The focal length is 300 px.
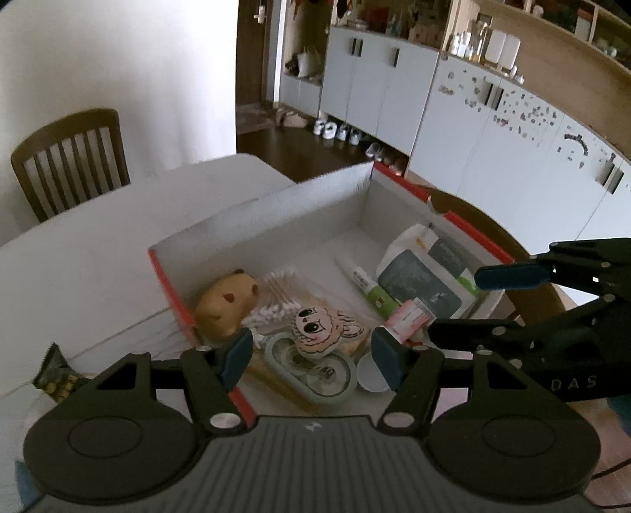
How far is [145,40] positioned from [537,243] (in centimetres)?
213.8

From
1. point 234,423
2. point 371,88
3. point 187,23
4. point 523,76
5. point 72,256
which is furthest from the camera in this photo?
point 371,88

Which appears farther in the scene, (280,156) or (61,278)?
(280,156)

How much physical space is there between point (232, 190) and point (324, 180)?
205mm

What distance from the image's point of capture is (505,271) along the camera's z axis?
0.166 meters

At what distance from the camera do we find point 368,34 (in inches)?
62.34

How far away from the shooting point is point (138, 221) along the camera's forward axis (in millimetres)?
381

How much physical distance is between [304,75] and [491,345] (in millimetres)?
2827

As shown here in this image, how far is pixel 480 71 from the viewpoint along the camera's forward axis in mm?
1184

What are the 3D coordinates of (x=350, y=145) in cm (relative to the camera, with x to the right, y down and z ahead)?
(31.6, -97.3, 229.7)

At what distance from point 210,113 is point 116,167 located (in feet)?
1.449

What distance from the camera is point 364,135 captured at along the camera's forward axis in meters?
2.234

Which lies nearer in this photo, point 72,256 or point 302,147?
point 72,256

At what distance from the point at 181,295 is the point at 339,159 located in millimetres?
2048

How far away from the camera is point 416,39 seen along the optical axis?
1499mm

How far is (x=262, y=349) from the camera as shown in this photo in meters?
0.230

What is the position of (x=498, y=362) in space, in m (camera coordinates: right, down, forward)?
(0.061, 0.033, 0.079)

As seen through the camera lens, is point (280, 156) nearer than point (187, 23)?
No

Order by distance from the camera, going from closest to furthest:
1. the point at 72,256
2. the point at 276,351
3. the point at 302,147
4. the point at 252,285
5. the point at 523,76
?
the point at 276,351 < the point at 252,285 < the point at 72,256 < the point at 523,76 < the point at 302,147

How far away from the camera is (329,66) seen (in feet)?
6.511

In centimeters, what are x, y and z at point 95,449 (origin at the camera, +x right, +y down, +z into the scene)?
(-4.6, 3.9, 4.0)

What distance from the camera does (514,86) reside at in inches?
42.48

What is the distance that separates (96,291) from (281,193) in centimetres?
25.8
